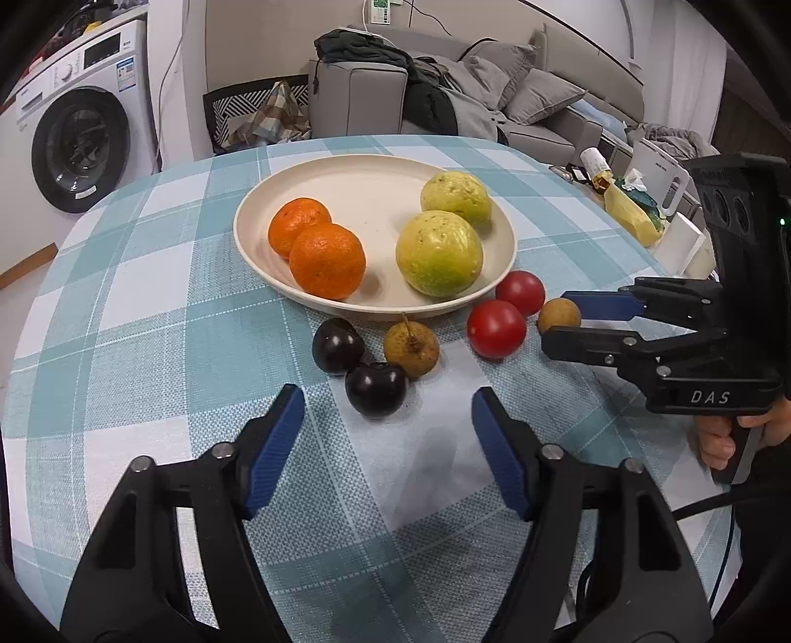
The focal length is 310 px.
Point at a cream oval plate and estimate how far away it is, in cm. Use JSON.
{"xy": [375, 188], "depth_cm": 31.5}
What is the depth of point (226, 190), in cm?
31.6
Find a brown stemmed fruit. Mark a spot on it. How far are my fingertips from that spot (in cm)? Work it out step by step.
Where the fingertips would meet: at (386, 392), depth ≈ 13.1 cm
Brown stemmed fruit: at (411, 348), depth ≈ 16.6 cm
Ahead = object depth − fingertip depth = 16.6 − 13.1 = 3.5 cm
Right of the fingertips ≈ 1.3 cm
Down from the fingertips ≈ -1.5 cm
Distance = √(ahead² + right² + down²) = √(3.5² + 1.3² + (-1.5)²) = 4.0 cm
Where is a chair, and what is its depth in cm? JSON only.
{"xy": [257, 113], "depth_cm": 140.6}
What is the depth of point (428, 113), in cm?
102.9
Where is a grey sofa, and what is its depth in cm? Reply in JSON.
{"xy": [356, 101], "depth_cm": 90.9}
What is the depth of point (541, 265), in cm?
27.4
